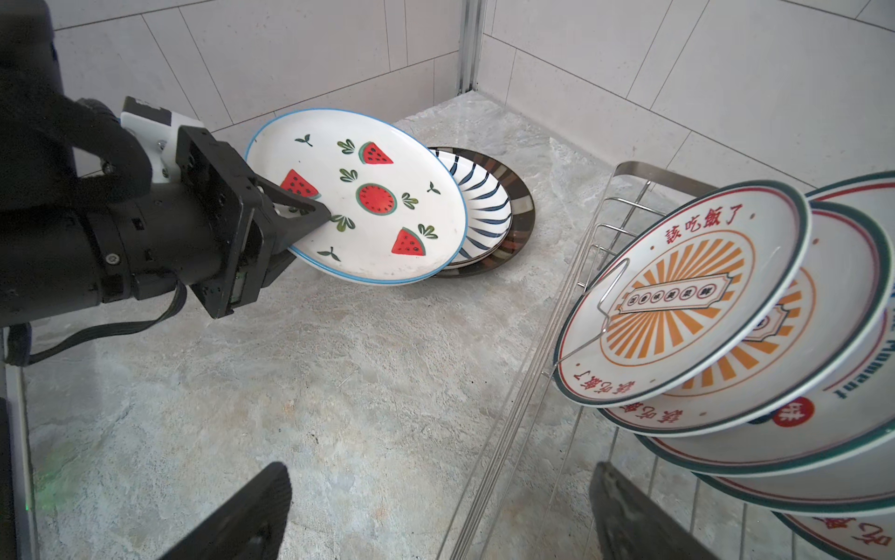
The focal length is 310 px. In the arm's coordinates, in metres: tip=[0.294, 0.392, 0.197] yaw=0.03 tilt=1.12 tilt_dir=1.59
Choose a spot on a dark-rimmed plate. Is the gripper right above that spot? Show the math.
Dark-rimmed plate: at (520, 213)
Going straight down, the gripper lands at: (425, 528)
Offset right in the image ≈ 0.119 m
Offset up in the image ≈ 0.299 m
Image right, in the arm's axes = (cos(yaw), sin(yaw)) = (cos(0.03), sin(0.03)) = (1.000, 0.030)
Image up, in the arm's axes = (-sin(yaw), cos(yaw)) = (-0.030, 1.000)
Move = offset right × image right + offset up × image up = 0.119 × (1.000, 0.030) + 0.299 × (-0.030, 1.000) = (0.110, 0.303) m
Target = tip + move = (0.294, 0.392) + (0.110, 0.303) = (0.404, 0.695) m
Distance to move = √(0.110² + 0.303²) = 0.322 m
Lined up (within 0.02 m)? 0.322 ≥ 0.02, so no
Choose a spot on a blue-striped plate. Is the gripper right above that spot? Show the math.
Blue-striped plate: at (484, 199)
Going straight down, the gripper lands at: (425, 528)
Offset right in the image ≈ 0.077 m
Offset up in the image ≈ 0.329 m
Image right, in the arm's axes = (cos(yaw), sin(yaw)) = (cos(0.03), sin(0.03)) = (1.000, 0.030)
Image up, in the arm's axes = (-sin(yaw), cos(yaw)) = (-0.030, 1.000)
Move = offset right × image right + offset up × image up = 0.077 × (1.000, 0.030) + 0.329 × (-0.030, 1.000) = (0.067, 0.331) m
Target = tip + move = (0.294, 0.392) + (0.067, 0.331) = (0.361, 0.723) m
Distance to move = √(0.067² + 0.331²) = 0.338 m
Lined up (within 0.02 m)? 0.338 ≥ 0.02, so no
